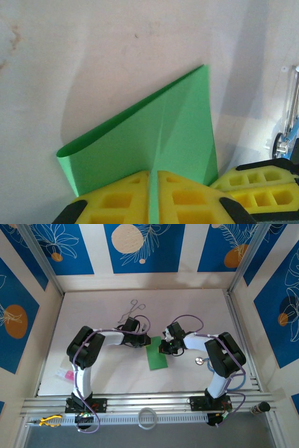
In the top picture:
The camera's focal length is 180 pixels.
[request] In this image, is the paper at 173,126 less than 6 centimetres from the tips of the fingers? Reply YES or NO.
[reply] YES
